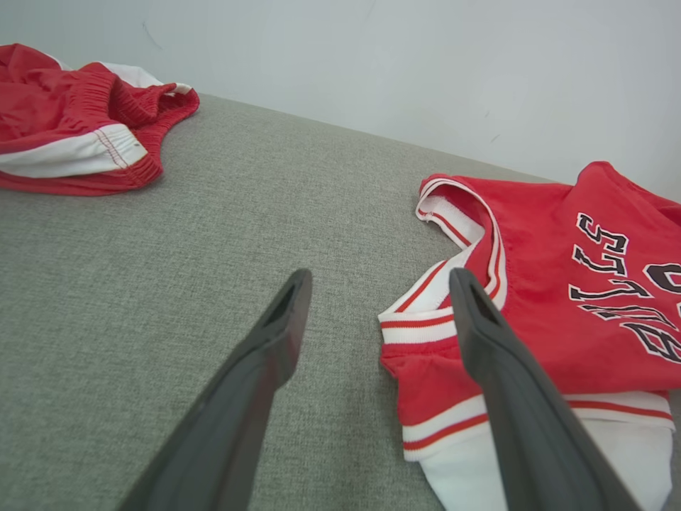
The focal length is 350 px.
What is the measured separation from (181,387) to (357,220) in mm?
145

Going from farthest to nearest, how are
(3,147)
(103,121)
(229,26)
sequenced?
(229,26), (103,121), (3,147)

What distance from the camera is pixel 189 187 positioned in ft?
0.76

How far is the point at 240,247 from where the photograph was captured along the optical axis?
0.652 feet

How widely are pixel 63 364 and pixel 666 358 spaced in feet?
0.94

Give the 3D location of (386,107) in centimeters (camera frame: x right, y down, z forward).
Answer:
(7.5, -24.0, 55.3)

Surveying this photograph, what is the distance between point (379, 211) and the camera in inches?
9.78

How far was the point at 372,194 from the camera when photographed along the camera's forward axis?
0.27m

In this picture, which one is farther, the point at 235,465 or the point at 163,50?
the point at 163,50

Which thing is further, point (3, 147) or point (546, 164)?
point (546, 164)

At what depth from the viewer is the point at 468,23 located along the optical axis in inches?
19.03

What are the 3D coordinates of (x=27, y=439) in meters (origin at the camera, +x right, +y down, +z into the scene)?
(-0.111, 0.065, 0.121)

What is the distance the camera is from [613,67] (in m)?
0.50

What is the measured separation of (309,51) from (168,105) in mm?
279

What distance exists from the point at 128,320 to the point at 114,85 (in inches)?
7.01

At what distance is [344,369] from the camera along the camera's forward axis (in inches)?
6.16

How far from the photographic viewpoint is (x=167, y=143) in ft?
0.89

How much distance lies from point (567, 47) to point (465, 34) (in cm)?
16.4

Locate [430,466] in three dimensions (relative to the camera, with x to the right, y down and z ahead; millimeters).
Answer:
(35, 84, 128)

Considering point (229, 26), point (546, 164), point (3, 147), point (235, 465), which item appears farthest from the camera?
point (546, 164)

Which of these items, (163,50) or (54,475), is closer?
(54,475)

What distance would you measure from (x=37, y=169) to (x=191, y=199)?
7.6cm

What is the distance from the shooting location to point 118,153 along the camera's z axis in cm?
19.9
